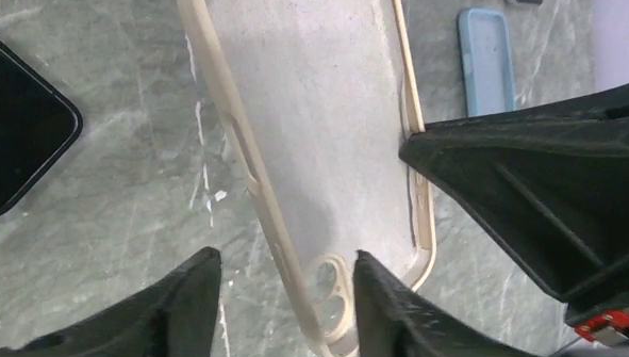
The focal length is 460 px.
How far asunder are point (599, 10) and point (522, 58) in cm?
26.3

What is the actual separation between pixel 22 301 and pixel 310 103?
0.649 feet

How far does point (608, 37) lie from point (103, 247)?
745 millimetres

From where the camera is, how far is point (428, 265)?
20.5 cm

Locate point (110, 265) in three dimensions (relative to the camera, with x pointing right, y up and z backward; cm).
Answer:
(-12.0, -5.1, -26.4)

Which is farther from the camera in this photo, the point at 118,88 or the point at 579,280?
the point at 118,88

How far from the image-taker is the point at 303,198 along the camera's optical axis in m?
0.156

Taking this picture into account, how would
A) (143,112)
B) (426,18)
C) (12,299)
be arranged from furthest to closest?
(426,18) → (143,112) → (12,299)

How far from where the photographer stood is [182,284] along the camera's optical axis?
0.105m

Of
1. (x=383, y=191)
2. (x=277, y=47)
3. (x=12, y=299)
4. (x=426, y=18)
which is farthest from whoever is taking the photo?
(x=426, y=18)

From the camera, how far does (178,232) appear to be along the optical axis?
0.290 metres

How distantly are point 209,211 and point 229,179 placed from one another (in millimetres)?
26

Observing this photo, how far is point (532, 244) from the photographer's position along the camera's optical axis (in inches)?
6.50

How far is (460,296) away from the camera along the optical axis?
46.0cm

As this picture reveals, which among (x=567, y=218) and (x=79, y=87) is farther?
(x=79, y=87)

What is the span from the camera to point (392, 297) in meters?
0.099

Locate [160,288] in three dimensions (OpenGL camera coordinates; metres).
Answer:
(-0.036, -0.025, -0.104)

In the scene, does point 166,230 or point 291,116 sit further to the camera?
point 166,230

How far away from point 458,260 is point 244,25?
389 millimetres

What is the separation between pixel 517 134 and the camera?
0.498ft

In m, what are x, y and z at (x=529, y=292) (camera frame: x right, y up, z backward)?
(0.254, -0.135, -0.540)

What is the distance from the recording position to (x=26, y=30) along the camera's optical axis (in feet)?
0.803

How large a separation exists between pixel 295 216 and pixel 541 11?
1.804 ft
